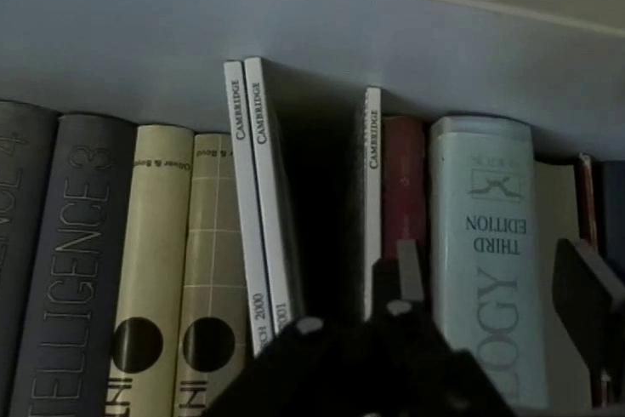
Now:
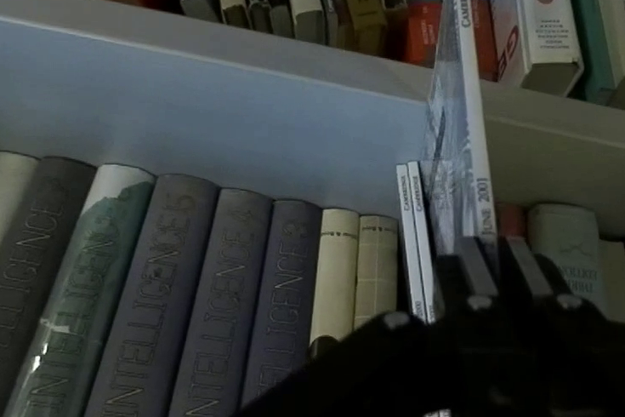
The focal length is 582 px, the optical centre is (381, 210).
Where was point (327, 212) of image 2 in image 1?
[144, 130]
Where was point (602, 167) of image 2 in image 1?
[536, 59]
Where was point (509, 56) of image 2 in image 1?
out of view
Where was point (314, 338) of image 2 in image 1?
[120, 322]
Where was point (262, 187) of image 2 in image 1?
[36, 95]
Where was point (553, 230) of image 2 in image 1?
[465, 157]
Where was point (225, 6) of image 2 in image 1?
out of view
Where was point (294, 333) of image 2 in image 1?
[86, 317]
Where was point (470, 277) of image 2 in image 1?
on the gripper
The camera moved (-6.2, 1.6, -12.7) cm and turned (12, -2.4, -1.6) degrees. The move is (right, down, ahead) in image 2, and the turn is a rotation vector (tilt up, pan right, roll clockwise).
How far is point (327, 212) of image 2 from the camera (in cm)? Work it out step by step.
Same point in image 1: (144, 130)
Lens distortion: small
With the camera's turn undone = (144, 130) rotated by (-12, 2.4, 1.6) degrees = (174, 247)
Shift in x = 174 - 327 = -153 px
Pixels from centre = 174 - 381 = -207 px
Depth = (focal length * move right - pixels from centre * move ahead) / shift = (582 * (-6.2) - (-207) * (-12.7)) / (-153) = (-3608.4 - 2628.9) / (-153) = -6237.3 / (-153) = 40.8 cm
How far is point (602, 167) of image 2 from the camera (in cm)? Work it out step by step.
Same point in image 1: (536, 59)
Lens distortion: small
With the camera's turn undone = (536, 59) rotated by (-12, 2.4, 1.6) degrees = (560, 188)
Shift in x = 560 - 602 = -42 px
Pixels from centre = 560 - 381 = 179 px
Depth = (focal length * move right - pixels from centre * move ahead) / shift = (582 * (-6.2) - 179 * (-12.7)) / (-42) = (-3608.4 - (-2273.3)) / (-42) = -1335.1 / (-42) = 31.8 cm
